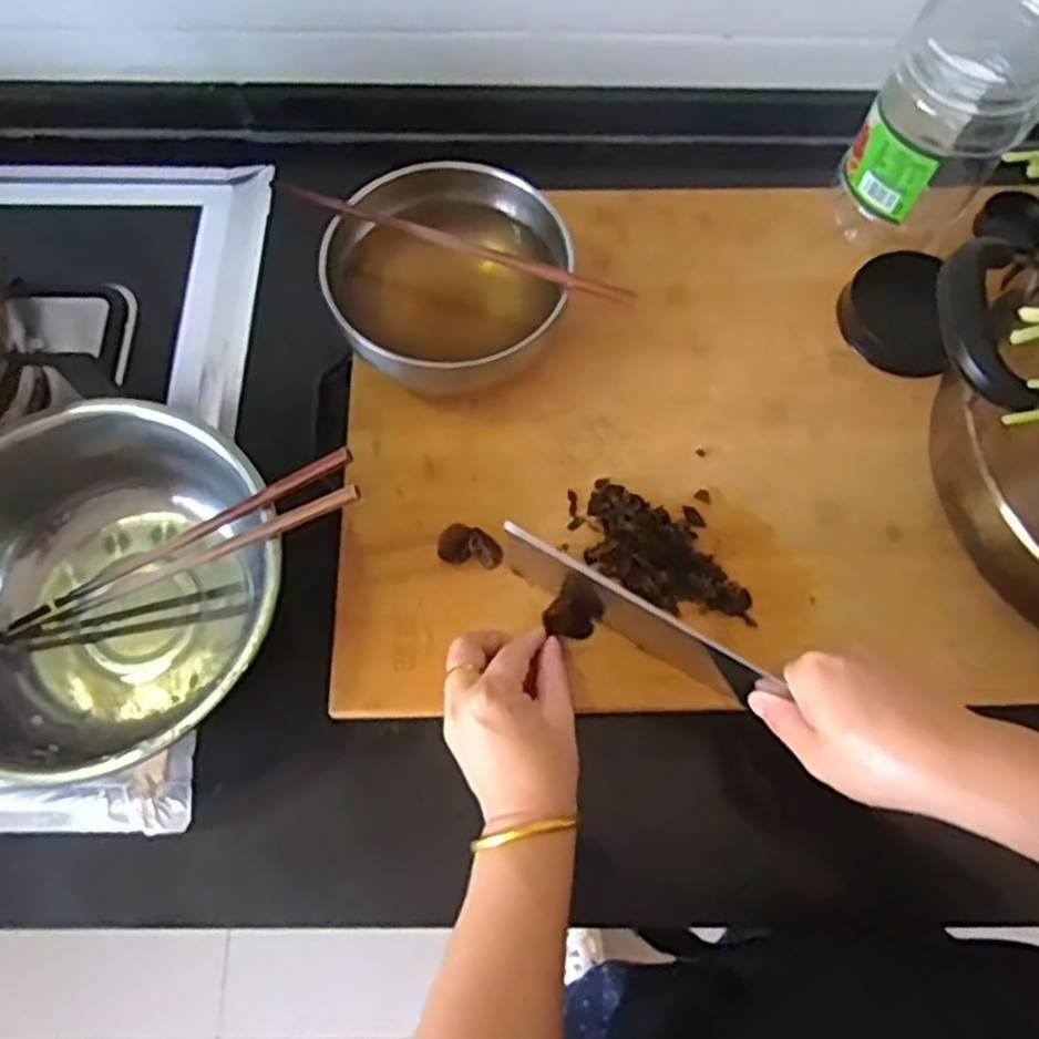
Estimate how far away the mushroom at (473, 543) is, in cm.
48.9
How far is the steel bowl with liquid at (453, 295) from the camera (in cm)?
52.7
